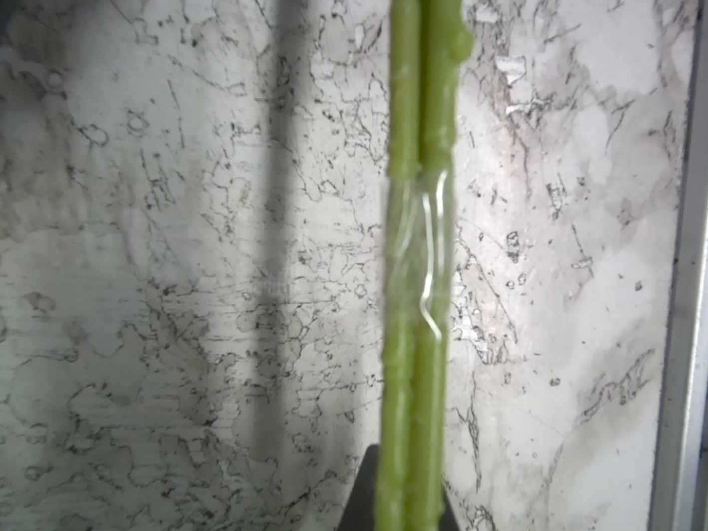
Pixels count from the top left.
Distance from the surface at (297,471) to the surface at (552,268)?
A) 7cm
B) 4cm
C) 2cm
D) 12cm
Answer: D
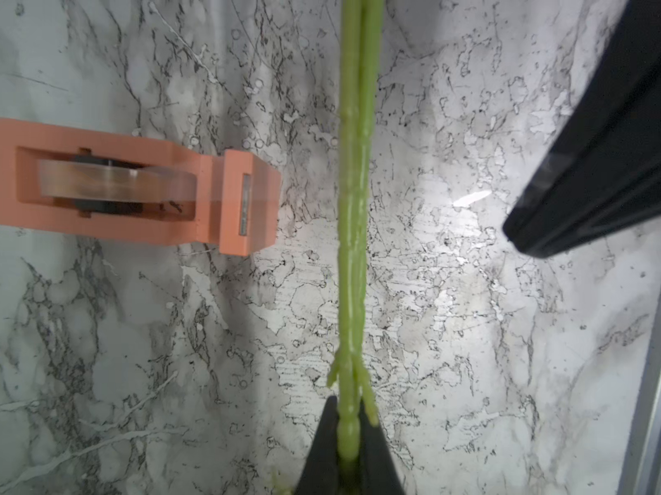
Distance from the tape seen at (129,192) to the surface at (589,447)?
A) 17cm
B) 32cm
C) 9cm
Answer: B
